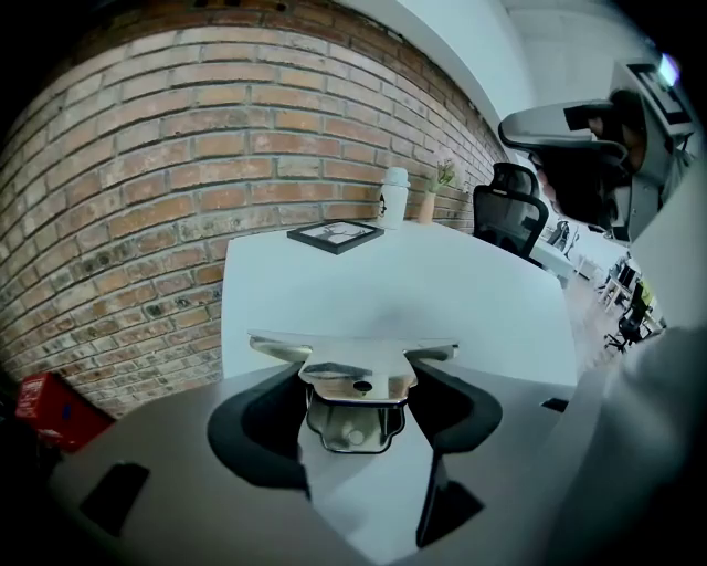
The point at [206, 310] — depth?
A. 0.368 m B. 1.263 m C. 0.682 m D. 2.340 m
A.
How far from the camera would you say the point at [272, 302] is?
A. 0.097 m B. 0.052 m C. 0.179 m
C.
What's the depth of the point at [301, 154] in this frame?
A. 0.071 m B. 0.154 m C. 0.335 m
C.
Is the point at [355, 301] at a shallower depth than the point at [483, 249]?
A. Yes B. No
A.
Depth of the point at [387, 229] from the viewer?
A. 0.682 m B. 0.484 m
B.
